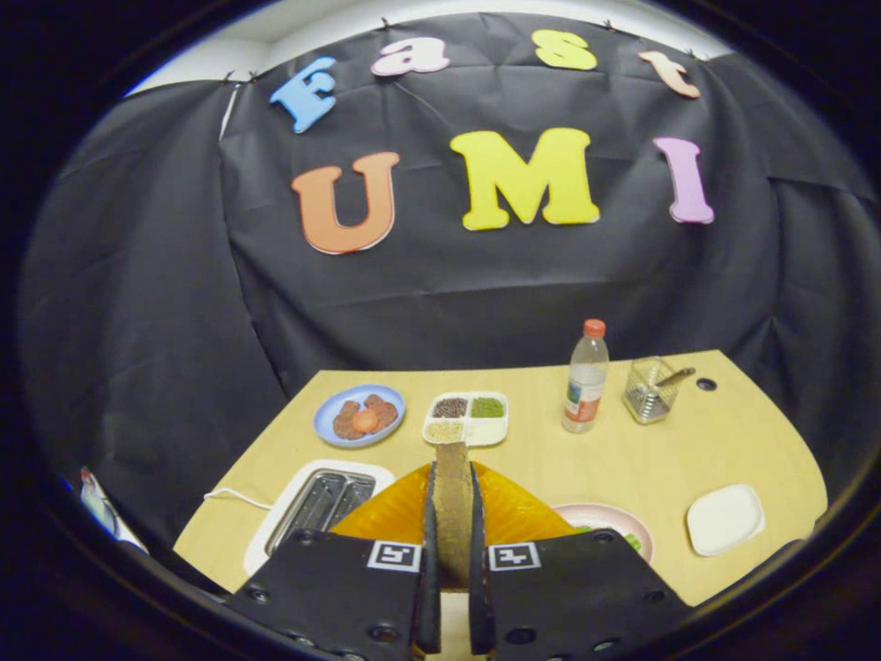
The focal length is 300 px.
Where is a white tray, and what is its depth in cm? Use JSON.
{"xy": [483, 431], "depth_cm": 49.2}
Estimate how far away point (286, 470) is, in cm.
42.5
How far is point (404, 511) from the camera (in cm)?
9.1
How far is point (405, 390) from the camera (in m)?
0.67
